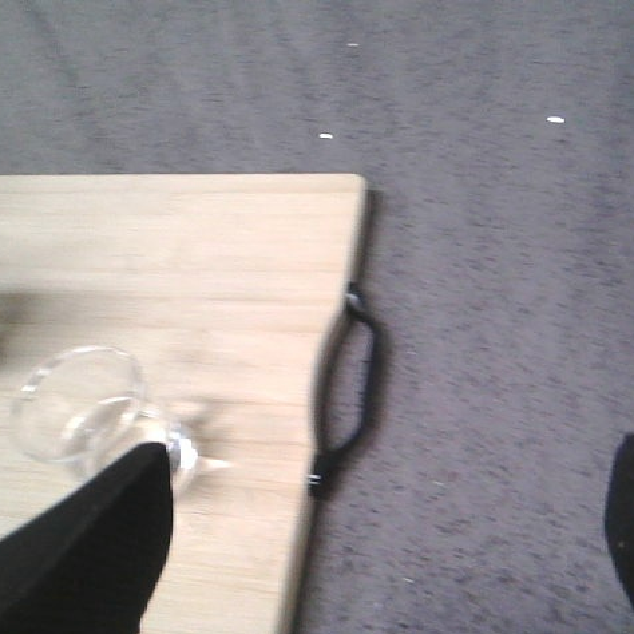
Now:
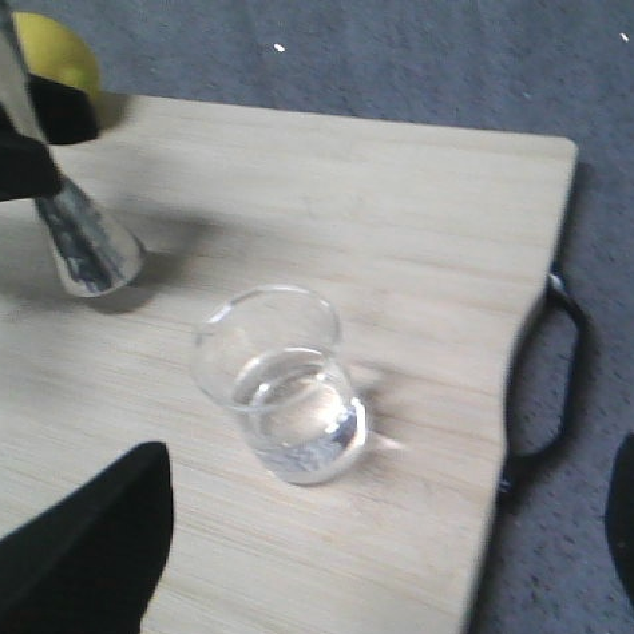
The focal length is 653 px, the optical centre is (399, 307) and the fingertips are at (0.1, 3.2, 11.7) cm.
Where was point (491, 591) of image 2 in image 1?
[312, 566]
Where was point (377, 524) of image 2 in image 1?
[208, 534]
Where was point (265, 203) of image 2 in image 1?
[87, 265]
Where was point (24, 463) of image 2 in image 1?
out of view
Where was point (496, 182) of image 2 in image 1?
[297, 219]
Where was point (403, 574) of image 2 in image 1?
[232, 570]
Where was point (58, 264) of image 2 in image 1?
out of view
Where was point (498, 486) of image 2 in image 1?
[309, 480]
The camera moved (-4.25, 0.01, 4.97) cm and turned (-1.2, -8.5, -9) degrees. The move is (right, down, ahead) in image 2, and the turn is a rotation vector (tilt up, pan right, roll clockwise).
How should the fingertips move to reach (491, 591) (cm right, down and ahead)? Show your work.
In image 1: (312, 566)
Lens distortion: small
Without the rotation = (312, 566) rotated by (1.2, 8.5, 9) degrees = (372, 538)
Disparity in x = 372 − 491 = -119 px
Pixels from centre = 372 − 399 = -27 px
Depth = (focal length × move right − pixels from centre × move ahead) ÷ disparity = (653 × (-4.25) − (-27) × 4.97) ÷ (-119) = (-2775.25 − (-134.19)) ÷ (-119) = -2641.06 ÷ (-119) = 22.2 cm
Right of the camera = (x − centre x) × depth ÷ focal length = (491 − 399) × 22.2 ÷ 653 = 3.1 cm
Down from the camera = (y − centre y) × depth ÷ focal length = (591 − 307) × 22.2 ÷ 653 = 9.7 cm
Offset = (right, down, depth) − fingertips = (3.1, 9.7, 22.2) − (0.1, 3.2, 11.7) = (3.0, 6.5, 10.5) cm
If I closed now, would that point be between the fingertips? no
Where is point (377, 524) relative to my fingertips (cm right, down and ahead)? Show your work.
In image 1: (208, 534)
Lens distortion: small
Without the rotation = (208, 534) rotated by (1.2, 8.5, 9) degrees = (280, 487)
Disparity in x = 280 − 377 = -97 px
Pixels from centre = 280 − 399 = -119 px
Depth = (focal length × move right − pixels from centre × move ahead) ÷ disparity = (653 × (-4.25) − (-119) × 4.97) ÷ (-97) = (-2775.25 − (-591.43)) ÷ (-97) = -2183.82 ÷ (-97) = 22.5 cm
Right of the camera = (x − centre x) × depth ÷ focal length = (377 − 399) × 22.5 ÷ 653 = -0.8 cm
Down from the camera = (y − centre y) × depth ÷ focal length = (524 − 307) × 22.5 ÷ 653 = 7.5 cm
Offset = (right, down, depth) − fingertips = (-0.8, 7.5, 22.5) − (0.1, 3.2, 11.7) = (-0.9, 4.3, 10.8) cm
If I closed now, would that point be between the fingertips? no
